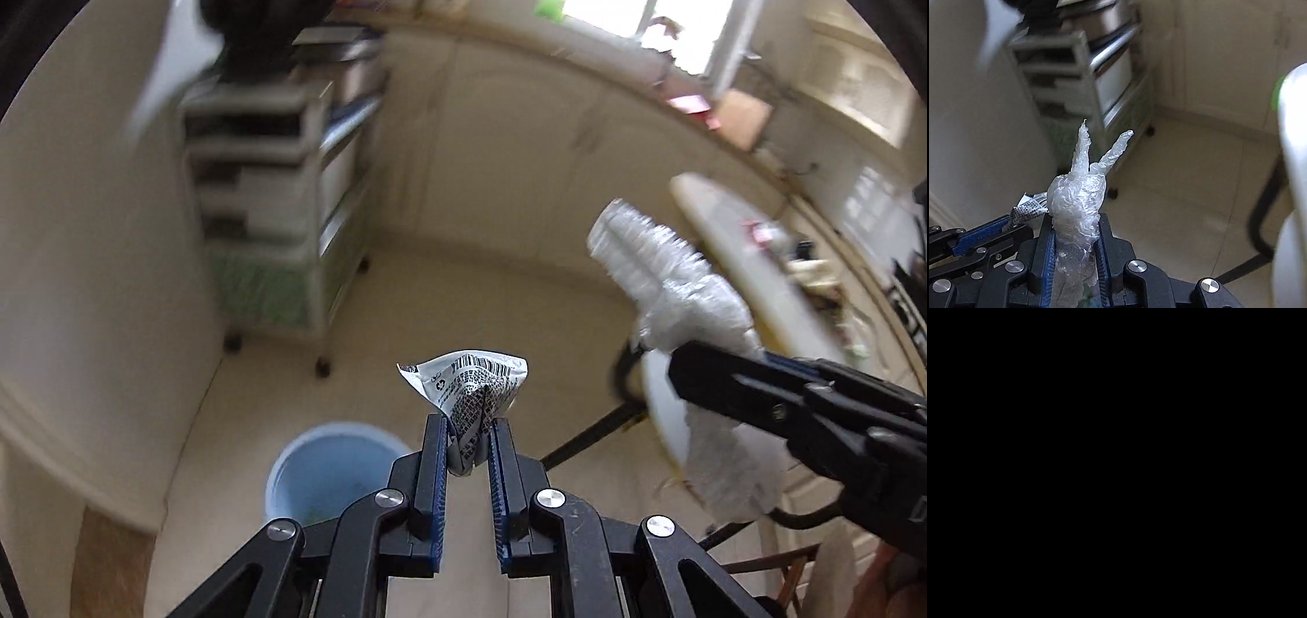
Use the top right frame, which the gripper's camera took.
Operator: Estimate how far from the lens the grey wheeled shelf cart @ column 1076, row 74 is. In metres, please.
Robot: ~0.641 metres
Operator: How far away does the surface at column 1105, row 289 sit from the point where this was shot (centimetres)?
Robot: ~7.3 centimetres
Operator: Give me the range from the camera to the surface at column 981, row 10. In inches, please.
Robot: ~21.1 inches
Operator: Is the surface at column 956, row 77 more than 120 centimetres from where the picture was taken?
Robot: no
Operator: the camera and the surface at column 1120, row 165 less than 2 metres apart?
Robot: yes
